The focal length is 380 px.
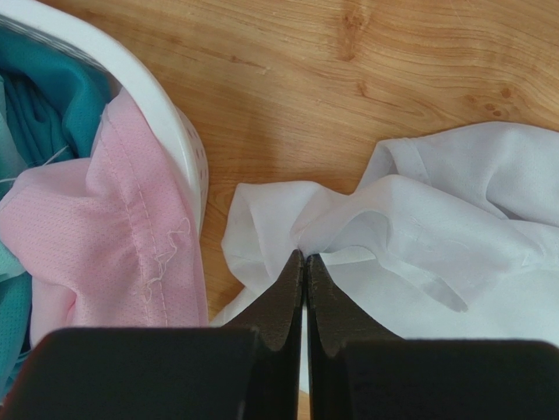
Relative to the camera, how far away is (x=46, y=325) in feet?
0.571

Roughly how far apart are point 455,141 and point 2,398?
276 mm

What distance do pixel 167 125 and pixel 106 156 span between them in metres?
0.024

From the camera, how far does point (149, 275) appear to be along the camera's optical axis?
0.430 feet

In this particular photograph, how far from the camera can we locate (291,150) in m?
0.227

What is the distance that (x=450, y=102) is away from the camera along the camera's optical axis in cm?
20.5

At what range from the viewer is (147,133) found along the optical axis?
0.147 m

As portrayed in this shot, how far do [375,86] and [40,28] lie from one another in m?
0.157

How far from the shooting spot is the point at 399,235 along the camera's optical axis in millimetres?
202

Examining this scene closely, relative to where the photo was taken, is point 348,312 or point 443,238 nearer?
point 348,312

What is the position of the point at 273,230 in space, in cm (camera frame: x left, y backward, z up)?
(0.3, -21.0, -1.1)

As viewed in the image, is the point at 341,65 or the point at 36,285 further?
the point at 341,65

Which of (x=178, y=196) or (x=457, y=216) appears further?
(x=457, y=216)

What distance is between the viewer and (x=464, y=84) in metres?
0.202

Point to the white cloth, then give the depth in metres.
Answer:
[367, 210], 0.192 metres

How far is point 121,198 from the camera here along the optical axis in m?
0.133

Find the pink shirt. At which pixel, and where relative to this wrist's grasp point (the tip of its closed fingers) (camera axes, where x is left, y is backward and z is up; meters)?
(95, 228), offset (0.069, 0.023, 0.014)

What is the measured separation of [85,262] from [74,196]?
0.96 inches

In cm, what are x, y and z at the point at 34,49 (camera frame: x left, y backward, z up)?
(12.1, -19.5, 7.9)
